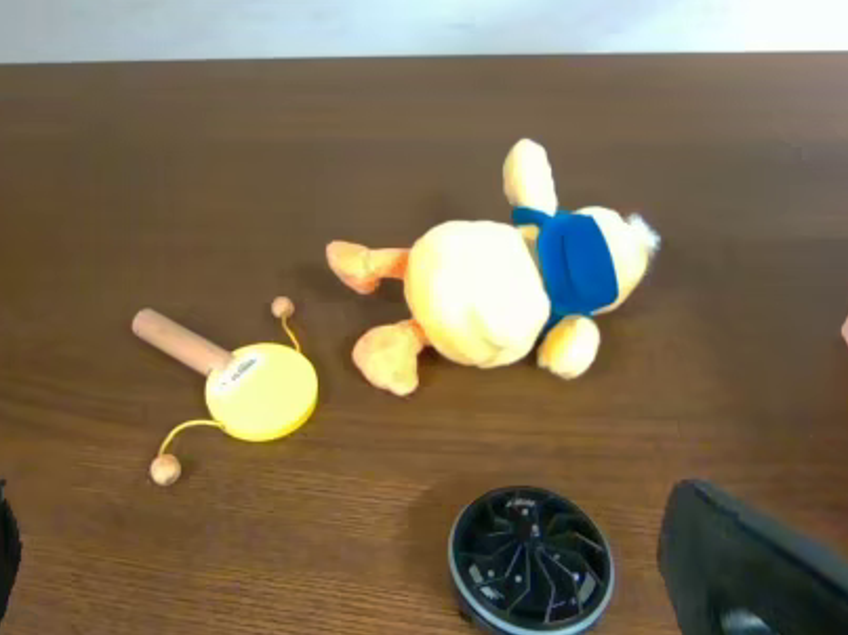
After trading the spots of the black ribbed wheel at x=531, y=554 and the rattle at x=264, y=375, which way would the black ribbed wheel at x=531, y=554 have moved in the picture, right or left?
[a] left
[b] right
a
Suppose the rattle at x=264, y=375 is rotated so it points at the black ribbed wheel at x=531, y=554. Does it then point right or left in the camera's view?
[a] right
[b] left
a
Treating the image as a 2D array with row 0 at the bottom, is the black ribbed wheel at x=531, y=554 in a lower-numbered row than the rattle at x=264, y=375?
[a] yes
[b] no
a
